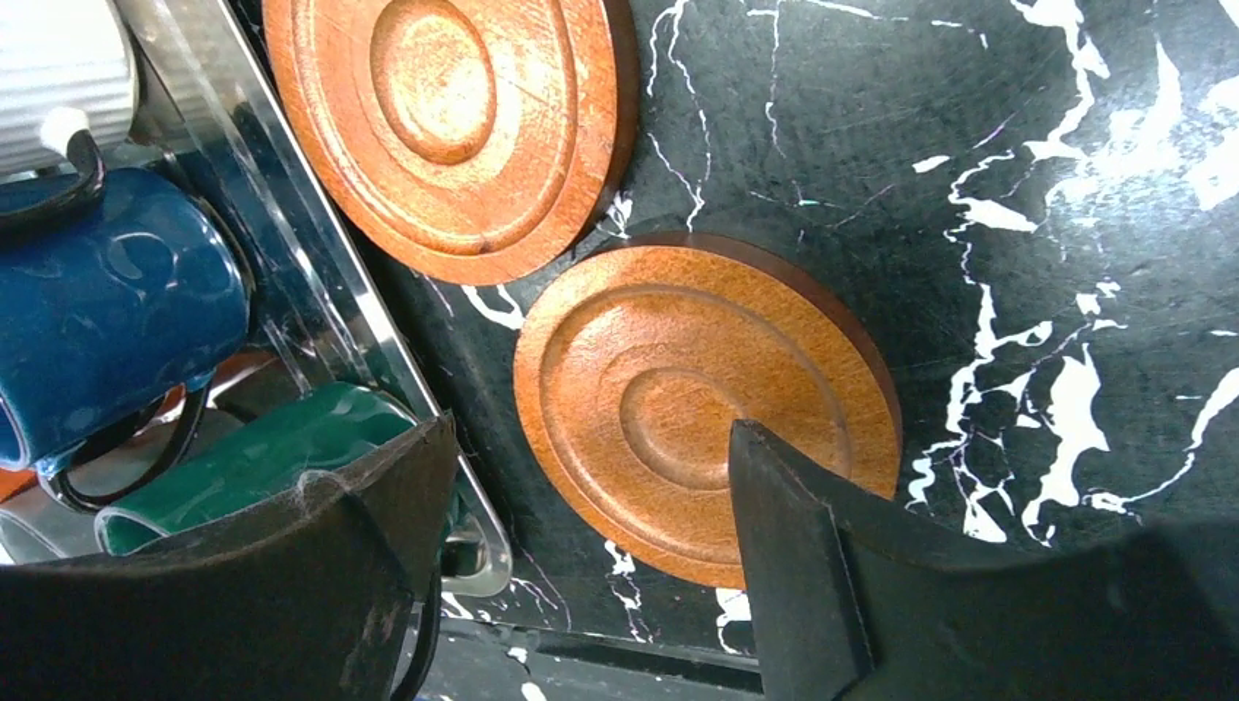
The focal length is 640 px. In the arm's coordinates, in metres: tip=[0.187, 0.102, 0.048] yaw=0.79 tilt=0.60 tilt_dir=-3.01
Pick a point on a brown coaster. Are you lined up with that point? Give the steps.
Brown coaster: pixel (685, 336)
Where the gripper would land, going straight down: (643, 372)
Gap right in the image ~ 0.011 m
Gap up in the image ~ 0.014 m
Image right, in the arm's axes = (cos(yaw), sin(yaw)) = (cos(0.79), sin(0.79)) = (0.704, 0.710)
Image up, in the arm's axes = (-sin(yaw), cos(yaw)) = (-0.710, 0.704)
Move = gap right * image right + gap up * image up = 0.011 * (0.704, 0.710) + 0.014 * (-0.710, 0.704) = (-0.002, 0.018) m
Target = tip + move = (0.187, 0.102) + (-0.002, 0.018) = (0.185, 0.120) m
Length of the move = sqrt((-0.002)**2 + 0.018**2) = 0.018 m
Lined up (within 0.02 m)? 0.018 < 0.02, so yes
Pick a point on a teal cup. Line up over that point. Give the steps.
Teal cup: pixel (325, 430)
Where the gripper would land, going straight down: (643, 372)
Gap right in the image ~ -0.111 m
Gap up in the image ~ -0.042 m
Image right, in the arm's axes = (cos(yaw), sin(yaw)) = (cos(0.79), sin(0.79)) = (0.704, 0.710)
Image up, in the arm's axes = (-sin(yaw), cos(yaw)) = (-0.710, 0.704)
Move = gap right * image right + gap up * image up = -0.111 * (0.704, 0.710) + (-0.042) * (-0.710, 0.704) = (-0.048, -0.108) m
Target = tip + move = (0.187, 0.102) + (-0.048, -0.108) = (0.139, -0.006) m
Length of the move = sqrt((-0.048)**2 + (-0.108)**2) = 0.118 m
Already lined up (within 0.02 m)? 0.118 >= 0.02, so no
